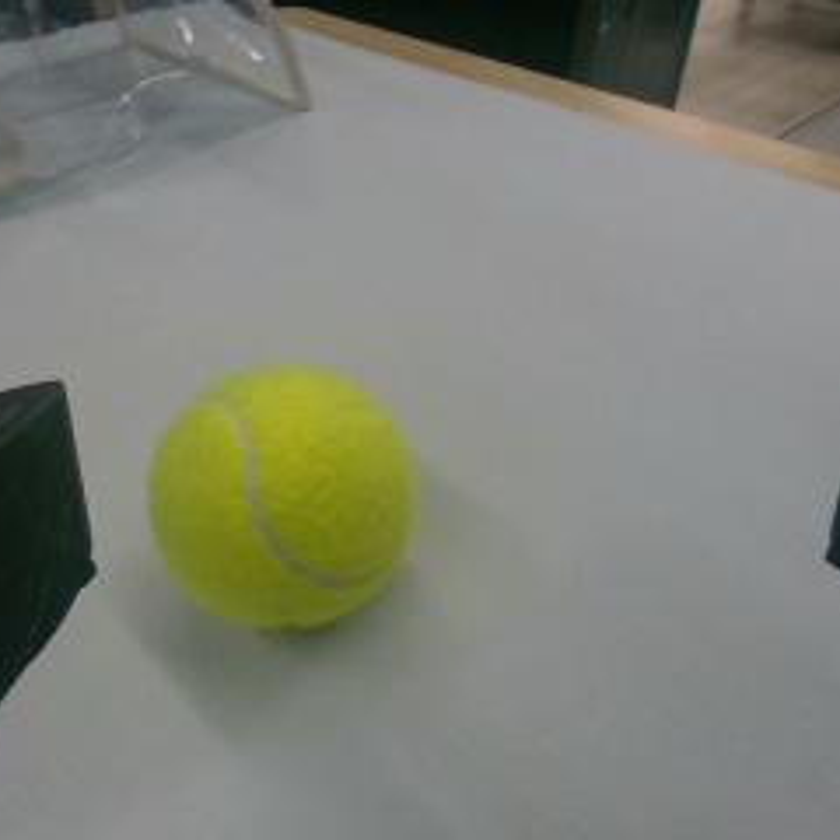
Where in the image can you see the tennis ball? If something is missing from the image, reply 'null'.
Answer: (285, 495)
